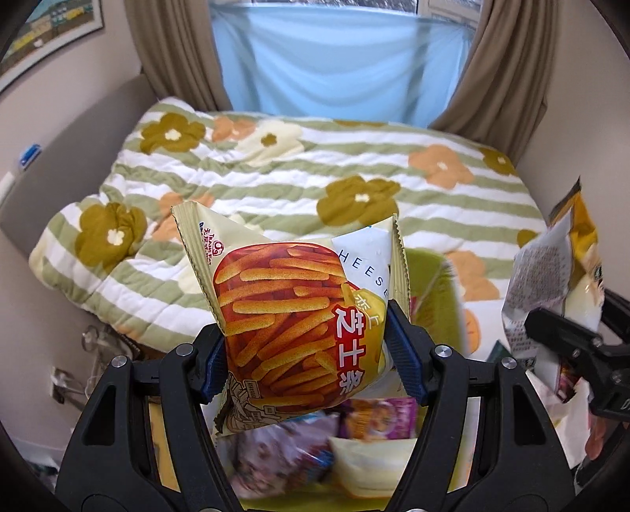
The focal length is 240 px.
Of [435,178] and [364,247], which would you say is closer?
[364,247]

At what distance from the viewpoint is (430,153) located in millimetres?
882

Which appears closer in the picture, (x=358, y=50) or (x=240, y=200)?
(x=240, y=200)

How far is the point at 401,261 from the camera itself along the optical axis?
0.417ft

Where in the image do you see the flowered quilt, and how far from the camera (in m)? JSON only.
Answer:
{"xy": [275, 166], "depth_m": 0.848}

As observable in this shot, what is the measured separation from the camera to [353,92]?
1150 millimetres

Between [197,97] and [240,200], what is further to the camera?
[197,97]

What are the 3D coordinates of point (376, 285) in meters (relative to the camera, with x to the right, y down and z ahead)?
(0.026, 0.019, 0.097)

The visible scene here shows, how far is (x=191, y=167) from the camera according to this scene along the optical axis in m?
0.809

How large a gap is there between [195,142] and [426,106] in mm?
1230

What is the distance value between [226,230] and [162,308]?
58.6cm

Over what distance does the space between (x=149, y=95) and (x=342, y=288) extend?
4.816 feet

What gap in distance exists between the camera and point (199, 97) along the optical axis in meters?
1.045

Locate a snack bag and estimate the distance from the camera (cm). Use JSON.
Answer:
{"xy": [291, 315], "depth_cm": 7.8}

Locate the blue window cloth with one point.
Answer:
(334, 67)

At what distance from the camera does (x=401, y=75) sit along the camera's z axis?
1023 millimetres

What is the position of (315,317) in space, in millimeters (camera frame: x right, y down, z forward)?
(0, 26, 79)

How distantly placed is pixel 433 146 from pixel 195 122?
3.508ft

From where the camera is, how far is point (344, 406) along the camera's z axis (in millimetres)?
208

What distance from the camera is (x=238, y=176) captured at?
32.60 inches
